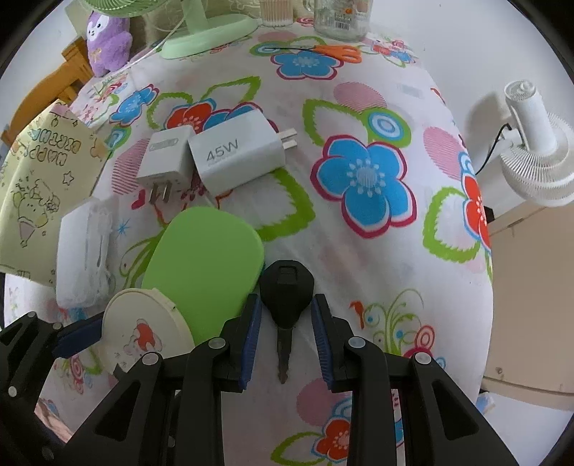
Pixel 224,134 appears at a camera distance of 5.2 inches.
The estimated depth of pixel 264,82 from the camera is 7.1 inches.
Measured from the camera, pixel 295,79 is 7.1 inches away.
